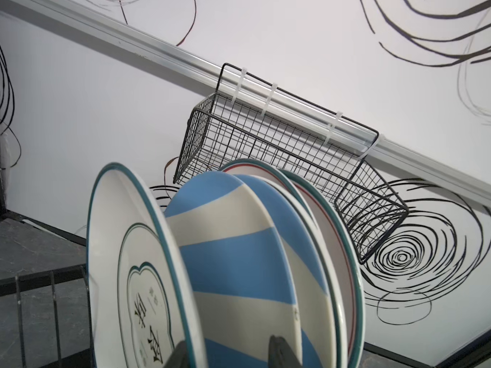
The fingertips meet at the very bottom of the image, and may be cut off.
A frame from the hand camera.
Compared with the jaws, the white plate near (125, 282) is off to the left.
The fingertips would draw even with the white plate near (125, 282) after a forward move of 3 inches.
